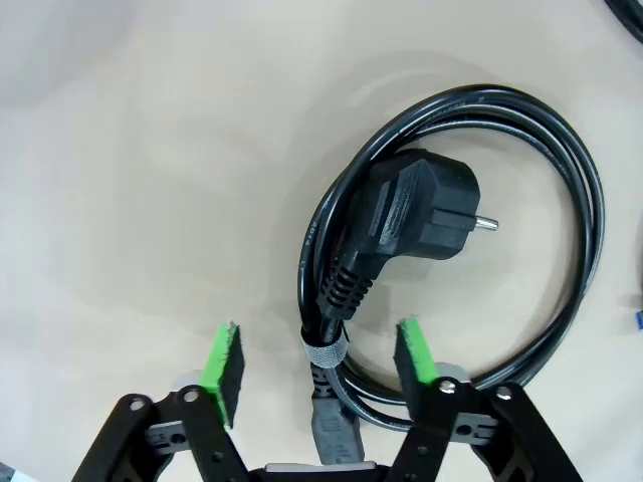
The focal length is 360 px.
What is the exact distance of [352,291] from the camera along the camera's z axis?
12.6cm

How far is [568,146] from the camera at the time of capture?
129 millimetres

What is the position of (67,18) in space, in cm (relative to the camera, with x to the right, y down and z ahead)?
(-11.1, -10.0, 10.9)

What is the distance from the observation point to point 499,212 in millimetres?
146

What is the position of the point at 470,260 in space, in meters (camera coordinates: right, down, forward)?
(0.066, 0.006, 0.152)

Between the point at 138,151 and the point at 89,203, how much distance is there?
0.034 m

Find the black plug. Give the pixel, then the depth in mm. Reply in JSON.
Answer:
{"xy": [417, 207], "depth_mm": 111}

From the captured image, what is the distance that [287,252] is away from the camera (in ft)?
0.482

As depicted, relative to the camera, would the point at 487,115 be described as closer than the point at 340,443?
Yes

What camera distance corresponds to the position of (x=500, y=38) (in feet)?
0.402

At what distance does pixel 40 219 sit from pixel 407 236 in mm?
162

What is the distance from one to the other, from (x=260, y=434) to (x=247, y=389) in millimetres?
34

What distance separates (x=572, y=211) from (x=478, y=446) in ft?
0.396

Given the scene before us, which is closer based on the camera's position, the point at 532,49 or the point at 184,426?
the point at 184,426

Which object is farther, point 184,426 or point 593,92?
point 593,92

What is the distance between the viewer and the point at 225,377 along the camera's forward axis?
4.53 inches

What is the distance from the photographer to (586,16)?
4.62 inches

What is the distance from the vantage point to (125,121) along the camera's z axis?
126mm
